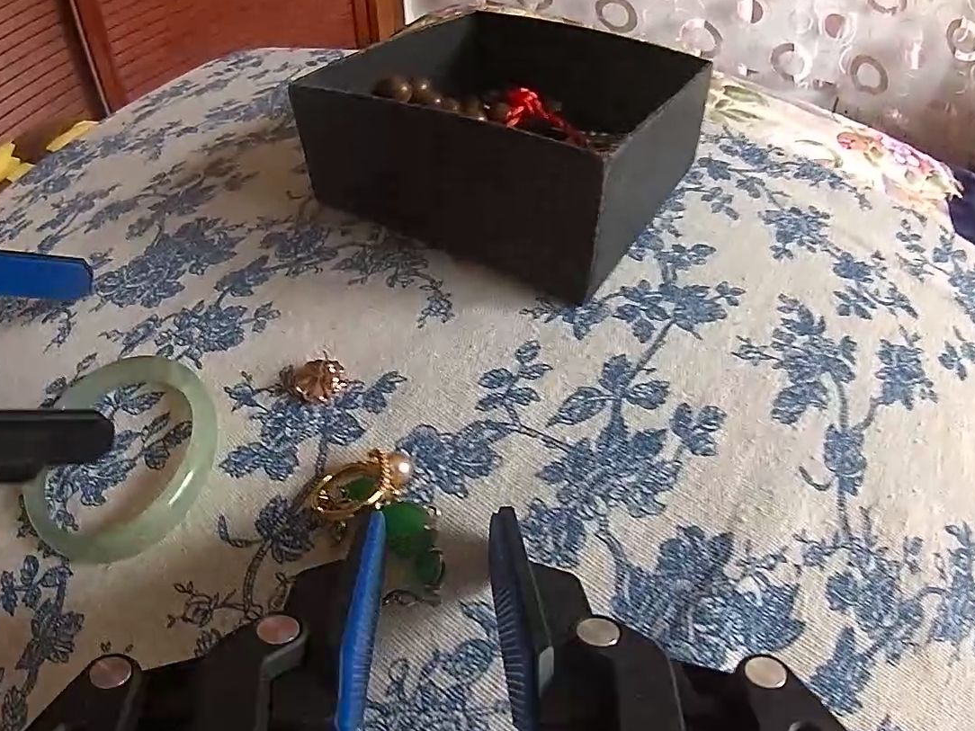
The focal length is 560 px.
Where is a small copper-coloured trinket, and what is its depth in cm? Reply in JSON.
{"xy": [317, 380], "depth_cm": 15.9}
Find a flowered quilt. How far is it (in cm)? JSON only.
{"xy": [811, 433], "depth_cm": 14.0}
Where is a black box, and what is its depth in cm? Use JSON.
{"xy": [547, 210], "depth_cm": 15.5}
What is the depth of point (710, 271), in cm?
18.6
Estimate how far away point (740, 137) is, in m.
0.252
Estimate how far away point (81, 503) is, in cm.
14.2
